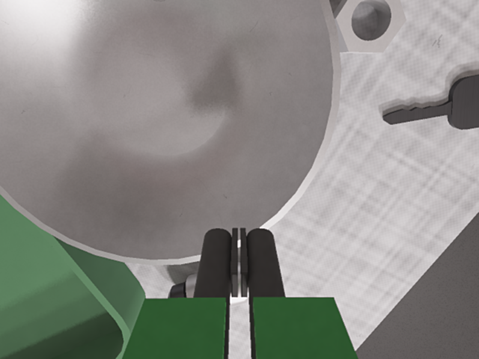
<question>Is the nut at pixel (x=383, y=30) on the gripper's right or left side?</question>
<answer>Right.</answer>
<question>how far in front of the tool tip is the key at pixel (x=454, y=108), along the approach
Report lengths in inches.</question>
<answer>2.3 inches.</answer>
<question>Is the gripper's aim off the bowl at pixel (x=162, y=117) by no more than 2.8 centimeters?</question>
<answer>No.</answer>
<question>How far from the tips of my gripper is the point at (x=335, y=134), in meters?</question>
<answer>0.083 meters.</answer>
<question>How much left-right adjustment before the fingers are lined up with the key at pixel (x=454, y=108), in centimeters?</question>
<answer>Right: 10.6 centimeters.</answer>
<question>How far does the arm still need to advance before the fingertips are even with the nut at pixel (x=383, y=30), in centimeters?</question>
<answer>5.3 centimeters.</answer>
